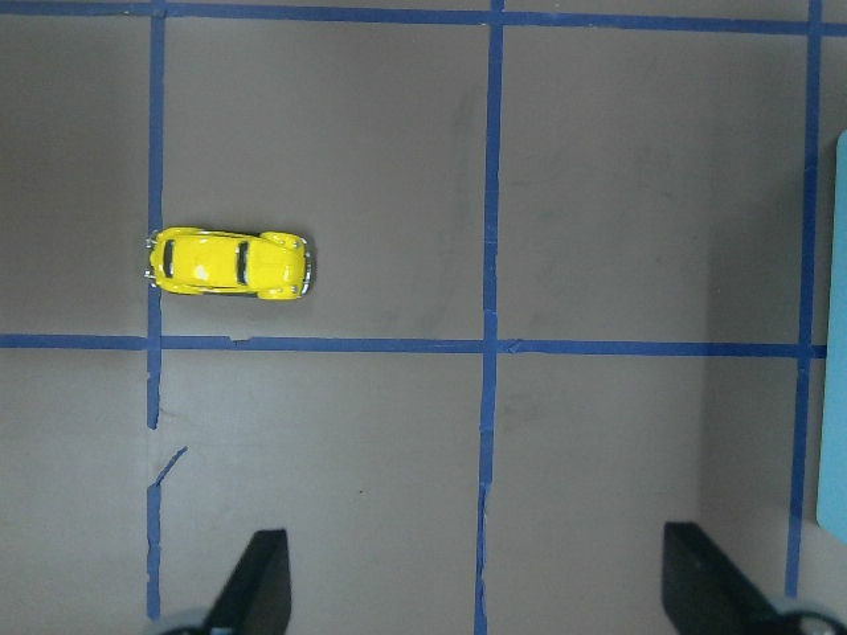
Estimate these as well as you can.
**would 60 cm of forward travel leave the gripper short of the car at pixel (195,261)**
No

**The car at pixel (195,261): left or right of the hand? Answer in a sentence.**
It's left for the car at pixel (195,261).

**vertical offset of the car at pixel (195,261) from the tool axis in the end effector's frame? Answer in a sentence.**
You need 7.2 cm up.

